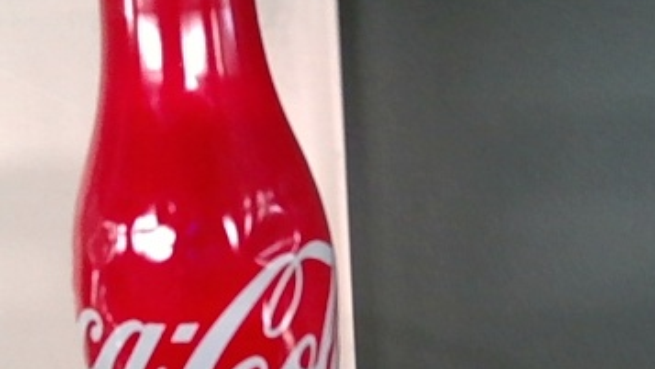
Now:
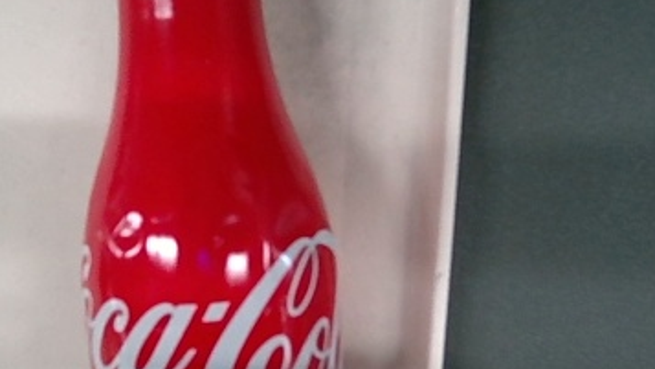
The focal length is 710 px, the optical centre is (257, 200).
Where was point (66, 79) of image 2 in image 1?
[79, 57]
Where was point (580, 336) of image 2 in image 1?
[440, 196]
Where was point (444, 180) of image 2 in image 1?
[338, 99]
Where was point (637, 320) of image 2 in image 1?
[476, 181]
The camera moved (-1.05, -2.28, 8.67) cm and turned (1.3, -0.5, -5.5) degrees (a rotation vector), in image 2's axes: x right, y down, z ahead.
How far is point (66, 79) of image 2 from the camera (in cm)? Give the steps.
Same point in image 1: (79, 57)
Lens distortion: small
Corrected for the turn = (79, 57) rotated by (-1.3, 0.5, 5.5) degrees = (100, 58)
Shift in x = 100 - 66 = 34 px
Pixels from centre = 100 - 257 = -157 px
Depth = (focal length * move right - pixels from centre * move ahead) / shift = (710 * (-1.05) - (-157) * 8.67) / 34 = (-745.5 - (-1361.19)) / 34 = 615.69 / 34 = 18.1 cm
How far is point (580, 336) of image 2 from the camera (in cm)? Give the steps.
Same point in image 1: (440, 196)
Lens distortion: small
Corrected for the turn = (440, 196) rotated by (-1.3, 0.5, 5.5) degrees = (445, 230)
Shift in x = 445 - 580 = -135 px
Pixels from centre = 445 - 257 = 188 px
Depth = (focal length * move right - pixels from centre * move ahead) / shift = (710 * (-1.05) - 188 * 8.67) / (-135) = (-745.5 - 1629.96) / (-135) = -2375.46 / (-135) = 17.6 cm
